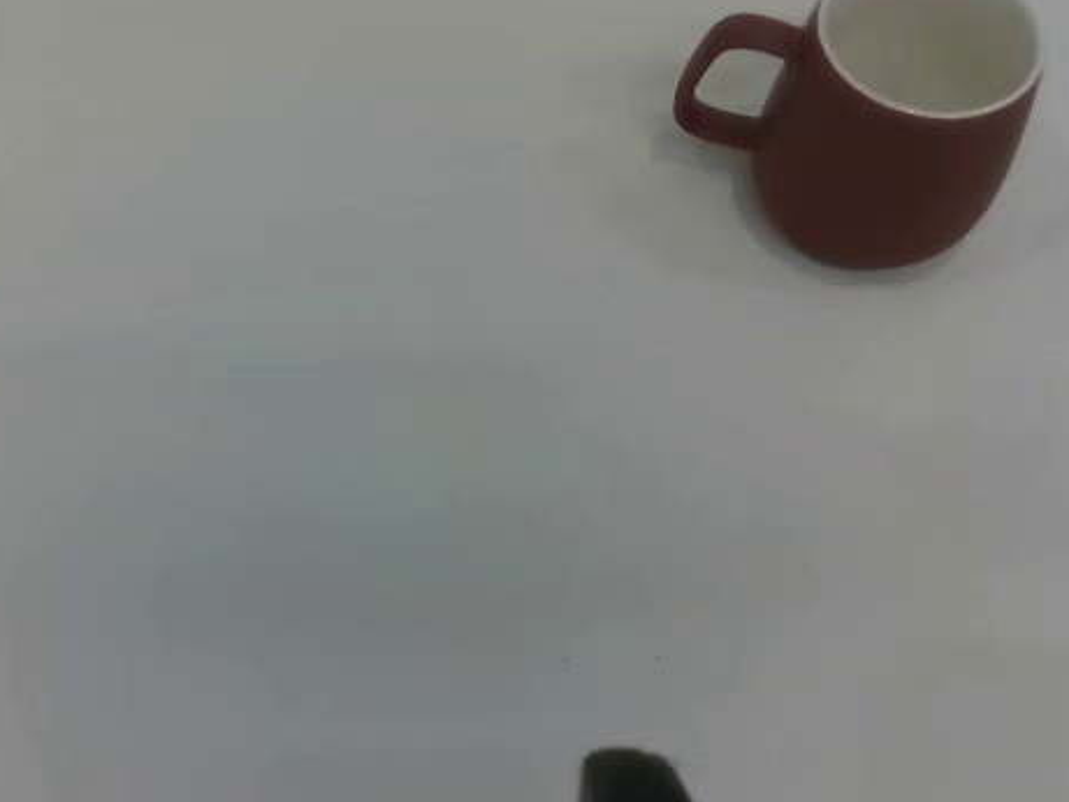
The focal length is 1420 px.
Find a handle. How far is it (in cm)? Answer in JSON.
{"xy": [743, 31], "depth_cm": 53.3}
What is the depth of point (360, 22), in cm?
63.2
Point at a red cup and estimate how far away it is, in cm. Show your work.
Position in the image: (882, 142)
Edge pixels: (809, 17), (987, 207)
Size in the image = √((987 - 809)² + (207 - 17)²) = 260 px
Real size ≈ 10.0 cm
Distance = focal length · real size / size in the image = 1420 · 10.0 / 260 = 54.6 cm
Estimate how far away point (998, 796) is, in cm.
47.8
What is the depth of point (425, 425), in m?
0.545
